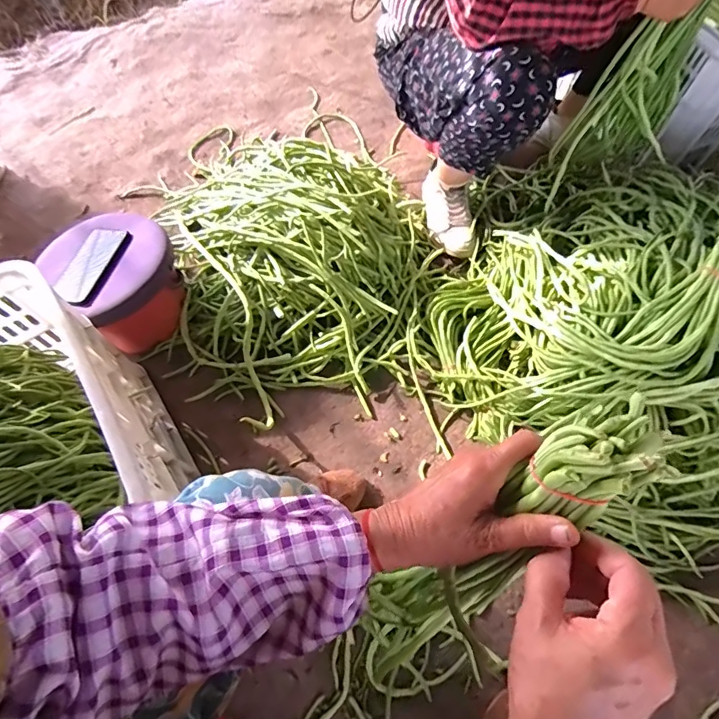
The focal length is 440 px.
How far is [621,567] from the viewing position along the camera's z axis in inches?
9.95

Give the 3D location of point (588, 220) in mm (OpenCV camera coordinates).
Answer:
(413, -250, 802)

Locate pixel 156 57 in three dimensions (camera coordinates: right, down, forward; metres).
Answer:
(-0.560, -0.833, 1.227)

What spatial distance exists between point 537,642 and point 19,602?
271 millimetres

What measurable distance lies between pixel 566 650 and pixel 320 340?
662 mm

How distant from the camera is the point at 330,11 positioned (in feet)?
4.388

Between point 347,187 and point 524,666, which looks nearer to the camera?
point 524,666

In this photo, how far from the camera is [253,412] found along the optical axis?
82.0 centimetres

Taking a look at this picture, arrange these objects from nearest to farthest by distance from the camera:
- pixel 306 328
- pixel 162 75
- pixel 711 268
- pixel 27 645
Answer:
pixel 27 645
pixel 711 268
pixel 306 328
pixel 162 75

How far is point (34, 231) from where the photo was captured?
1.011m

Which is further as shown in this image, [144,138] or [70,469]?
[144,138]

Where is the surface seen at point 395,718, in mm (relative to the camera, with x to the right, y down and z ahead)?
(52, 509, 630)

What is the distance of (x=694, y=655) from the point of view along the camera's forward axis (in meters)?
0.644

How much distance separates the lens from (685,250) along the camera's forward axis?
2.209ft

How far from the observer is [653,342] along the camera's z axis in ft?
2.104

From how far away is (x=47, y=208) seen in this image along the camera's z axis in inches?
39.63

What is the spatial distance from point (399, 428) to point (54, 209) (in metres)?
0.918

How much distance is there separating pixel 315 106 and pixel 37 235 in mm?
743

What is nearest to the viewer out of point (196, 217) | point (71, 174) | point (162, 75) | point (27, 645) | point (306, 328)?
point (27, 645)

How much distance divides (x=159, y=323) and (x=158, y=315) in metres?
0.020

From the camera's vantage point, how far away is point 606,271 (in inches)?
28.79

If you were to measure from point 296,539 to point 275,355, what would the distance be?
610 mm

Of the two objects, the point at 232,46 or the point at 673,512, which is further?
the point at 232,46
